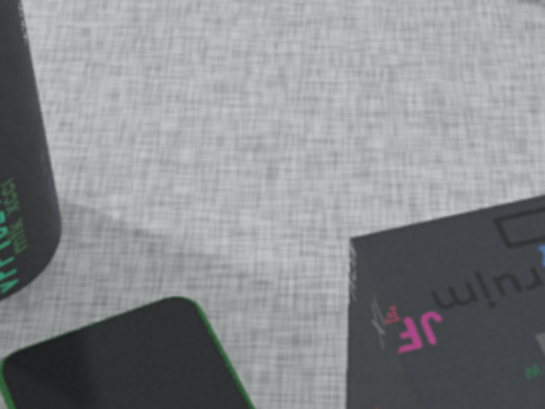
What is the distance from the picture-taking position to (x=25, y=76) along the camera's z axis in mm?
483

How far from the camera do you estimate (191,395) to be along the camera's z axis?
495 millimetres

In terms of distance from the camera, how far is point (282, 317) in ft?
1.729

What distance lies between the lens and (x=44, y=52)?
625 millimetres
